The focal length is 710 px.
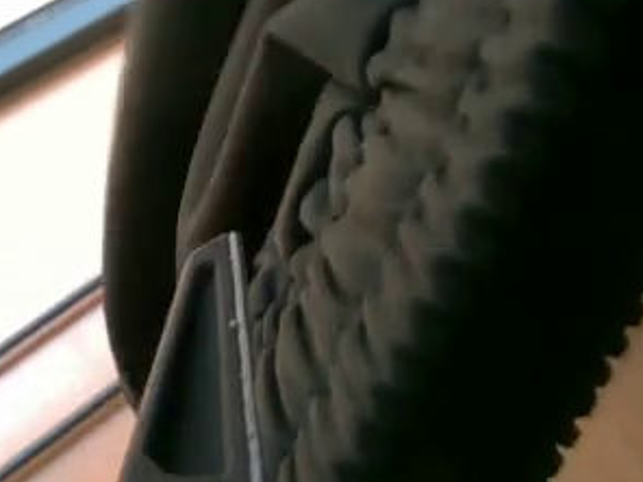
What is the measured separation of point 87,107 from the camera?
1.30 m

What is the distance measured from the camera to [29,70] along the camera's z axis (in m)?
1.30

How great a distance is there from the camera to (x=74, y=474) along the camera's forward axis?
0.97m

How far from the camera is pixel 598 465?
1.11m

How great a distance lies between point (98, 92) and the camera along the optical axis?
4.332 ft

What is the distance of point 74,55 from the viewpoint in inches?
53.44

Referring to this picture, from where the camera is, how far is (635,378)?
1191mm

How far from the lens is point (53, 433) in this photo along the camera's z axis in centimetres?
99.2

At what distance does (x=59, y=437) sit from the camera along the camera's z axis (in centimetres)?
99.2
